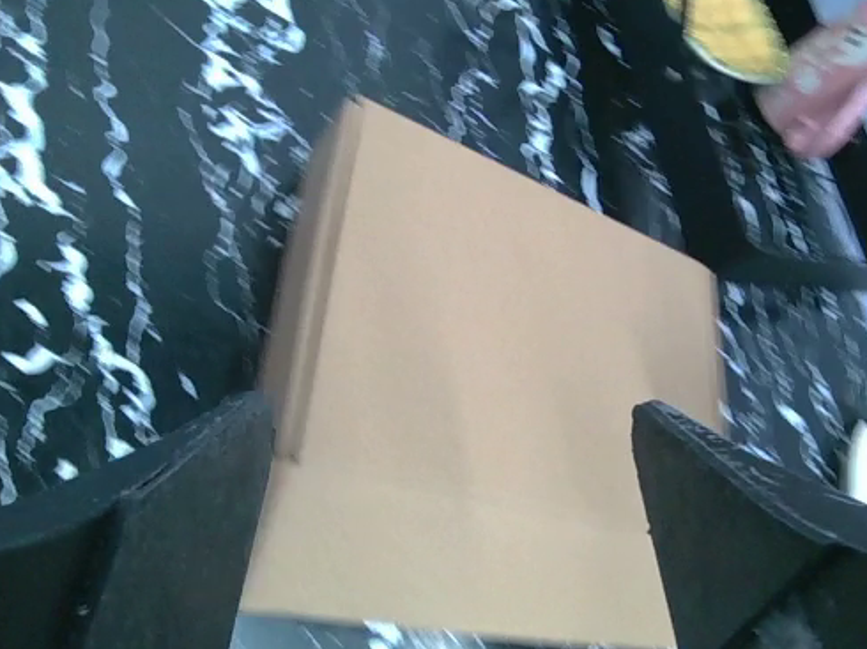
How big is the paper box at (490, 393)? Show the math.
Actual size ≈ 22.8 cm
Opposite edges: (465, 630), (514, 173)
Size in the image = sqrt((514 - 465)^2 + (630 - 173)^2) = 460 px
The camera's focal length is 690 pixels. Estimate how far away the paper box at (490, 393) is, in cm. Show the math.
Distance = focal length * actual size / size in the image = 690 * 22.8 / 460 = 34.2 cm
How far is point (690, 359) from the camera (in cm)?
41.0
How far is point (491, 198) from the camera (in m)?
0.36
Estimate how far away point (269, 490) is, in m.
0.26
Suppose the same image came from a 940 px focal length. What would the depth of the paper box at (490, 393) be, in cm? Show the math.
Distance = focal length * actual size / size in the image = 940 * 22.8 / 460 = 46.6 cm
